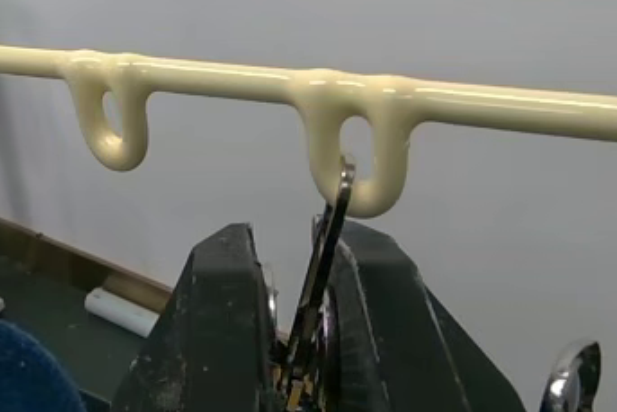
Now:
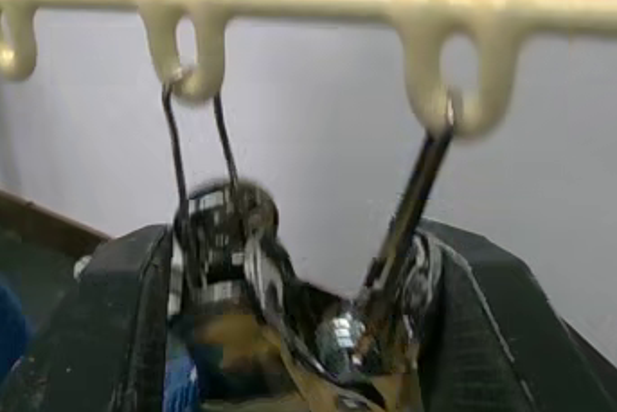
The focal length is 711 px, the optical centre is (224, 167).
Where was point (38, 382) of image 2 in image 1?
on the gripper
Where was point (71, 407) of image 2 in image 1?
on the gripper
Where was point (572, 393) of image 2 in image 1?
on the gripper
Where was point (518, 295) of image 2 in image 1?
on the gripper
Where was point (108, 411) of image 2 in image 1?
on the gripper
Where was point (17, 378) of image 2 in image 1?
on the gripper
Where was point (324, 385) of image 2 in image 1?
moved
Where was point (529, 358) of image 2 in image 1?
on the gripper
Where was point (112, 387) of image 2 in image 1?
on the gripper
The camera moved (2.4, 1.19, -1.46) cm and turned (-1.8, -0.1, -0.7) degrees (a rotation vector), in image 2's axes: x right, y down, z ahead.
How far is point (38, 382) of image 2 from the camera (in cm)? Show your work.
Same point in image 1: it moves with the camera, so can't triangulate
Estimated depth ≈ 6.7 cm
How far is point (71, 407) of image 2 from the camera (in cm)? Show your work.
Same point in image 1: it moves with the camera, so can't triangulate
Estimated depth ≈ 6.4 cm
